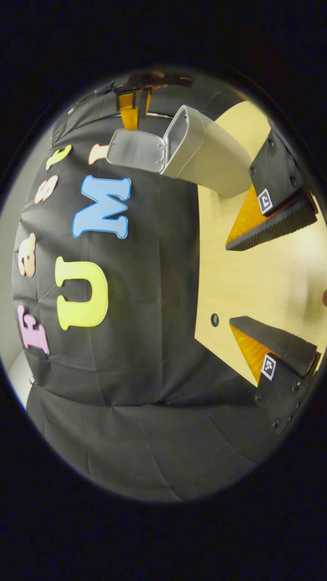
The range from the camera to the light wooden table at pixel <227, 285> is 20 in.
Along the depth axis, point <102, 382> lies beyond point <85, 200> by 3 in.
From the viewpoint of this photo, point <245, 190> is 14 in away.
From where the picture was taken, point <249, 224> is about 4 in away.
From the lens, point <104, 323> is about 25 in away.
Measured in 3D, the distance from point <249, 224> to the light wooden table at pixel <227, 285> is 18 in.
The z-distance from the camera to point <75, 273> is 22 in.
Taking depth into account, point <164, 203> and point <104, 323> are 28 in apart.
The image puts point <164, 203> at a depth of 27 in.
